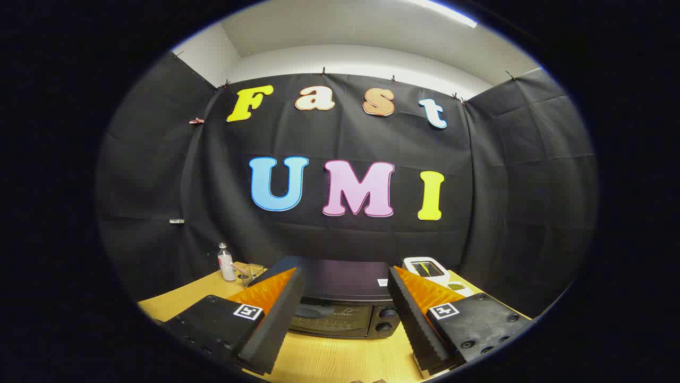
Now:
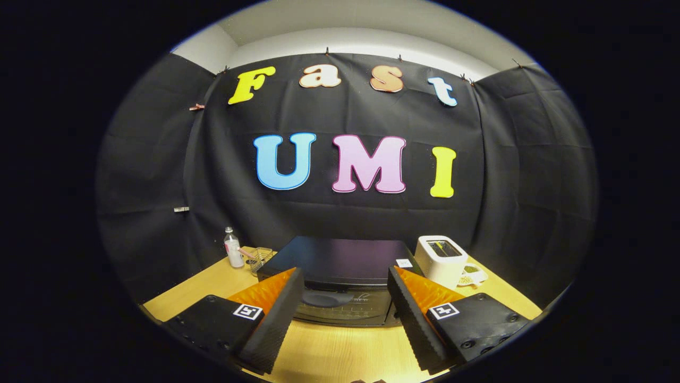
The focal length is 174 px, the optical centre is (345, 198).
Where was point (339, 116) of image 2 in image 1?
[331, 140]
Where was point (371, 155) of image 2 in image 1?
[360, 181]
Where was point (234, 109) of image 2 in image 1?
[232, 127]
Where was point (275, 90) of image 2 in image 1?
[272, 111]
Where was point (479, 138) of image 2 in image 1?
[468, 159]
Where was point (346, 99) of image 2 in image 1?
[339, 123]
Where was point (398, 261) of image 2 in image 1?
[379, 281]
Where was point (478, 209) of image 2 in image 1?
[467, 229]
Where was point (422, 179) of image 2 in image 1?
[410, 203]
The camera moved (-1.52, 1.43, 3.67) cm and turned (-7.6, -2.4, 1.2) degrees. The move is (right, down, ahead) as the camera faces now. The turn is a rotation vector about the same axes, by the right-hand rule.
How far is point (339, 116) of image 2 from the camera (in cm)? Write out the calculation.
Match in image 1: (331, 140)
Lens distortion: too large to triangulate
Depth by eye ≈ 78.1 cm
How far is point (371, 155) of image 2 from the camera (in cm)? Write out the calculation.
Match in image 1: (360, 181)
Lens distortion: too large to triangulate
Depth by eye ≈ 81.1 cm
